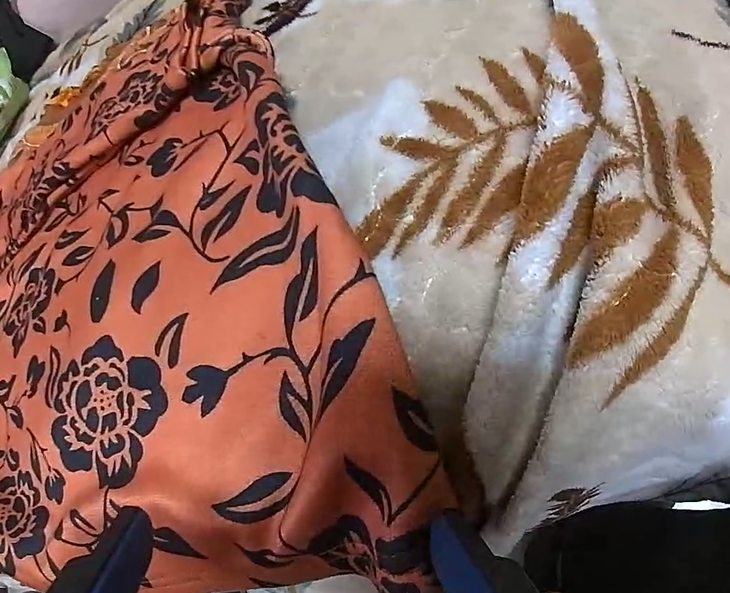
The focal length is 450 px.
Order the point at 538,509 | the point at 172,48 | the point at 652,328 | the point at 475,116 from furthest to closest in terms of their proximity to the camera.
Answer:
the point at 172,48 → the point at 475,116 → the point at 538,509 → the point at 652,328

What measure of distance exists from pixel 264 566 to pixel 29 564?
0.146 metres

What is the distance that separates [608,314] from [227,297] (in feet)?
0.421

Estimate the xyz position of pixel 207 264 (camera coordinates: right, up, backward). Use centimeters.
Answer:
(-6.2, 1.4, -17.4)

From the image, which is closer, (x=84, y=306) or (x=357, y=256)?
(x=357, y=256)

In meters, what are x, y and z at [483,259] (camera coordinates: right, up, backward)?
(0.037, 0.012, -0.137)

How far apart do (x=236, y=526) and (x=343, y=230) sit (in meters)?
0.107

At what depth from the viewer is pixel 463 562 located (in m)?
0.086

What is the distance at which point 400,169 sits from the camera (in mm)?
156

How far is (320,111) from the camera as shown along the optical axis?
19.3 centimetres

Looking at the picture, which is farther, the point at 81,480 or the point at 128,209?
the point at 128,209

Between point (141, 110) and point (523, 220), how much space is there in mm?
246

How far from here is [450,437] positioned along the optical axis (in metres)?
0.128

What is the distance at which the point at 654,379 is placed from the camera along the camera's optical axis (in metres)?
0.104

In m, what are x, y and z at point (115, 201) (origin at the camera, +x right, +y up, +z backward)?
(-0.146, 0.064, -0.240)

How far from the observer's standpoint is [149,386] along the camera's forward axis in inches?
6.51

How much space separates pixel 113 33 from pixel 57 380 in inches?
21.35

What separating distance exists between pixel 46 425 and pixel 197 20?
285 millimetres

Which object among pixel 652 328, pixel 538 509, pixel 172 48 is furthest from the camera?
pixel 172 48

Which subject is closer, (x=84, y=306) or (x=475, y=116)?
(x=475, y=116)

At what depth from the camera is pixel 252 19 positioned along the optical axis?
28.7cm

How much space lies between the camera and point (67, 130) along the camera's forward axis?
13.73 inches

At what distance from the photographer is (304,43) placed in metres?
0.230
